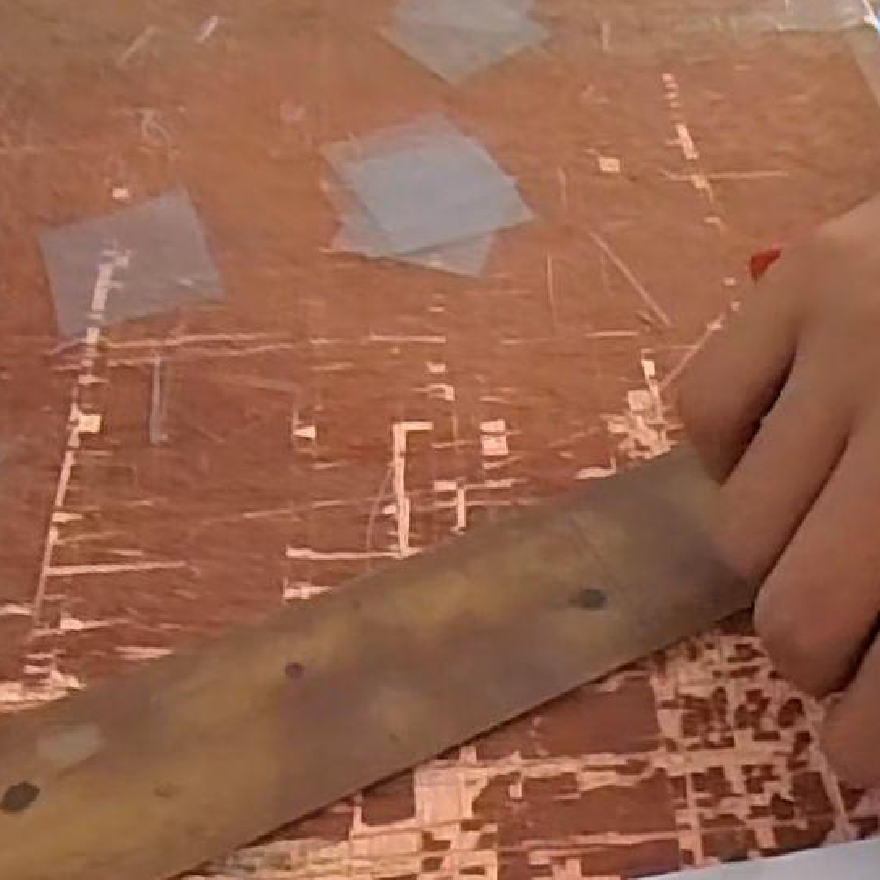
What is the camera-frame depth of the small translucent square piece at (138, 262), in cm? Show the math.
Opposite edges: (49, 284), (207, 244)
Real span across the view ~ 4.8 cm
Apparent span = sqrt((207 - 49)**2 + (284 - 244)**2) = 163 px
Focal length ~ 1090 px
Depth = focal length * real span / apparent span = 1090 * 4.8 / 163 = 32.1 cm
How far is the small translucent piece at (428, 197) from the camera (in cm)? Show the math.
Opposite edges: (326, 192), (520, 192)
Real span across the view ~ 6.0 cm
Apparent span = 520 - 326 = 194 px
Depth = focal length * real span / apparent span = 1090 * 6.0 / 194 = 33.7 cm
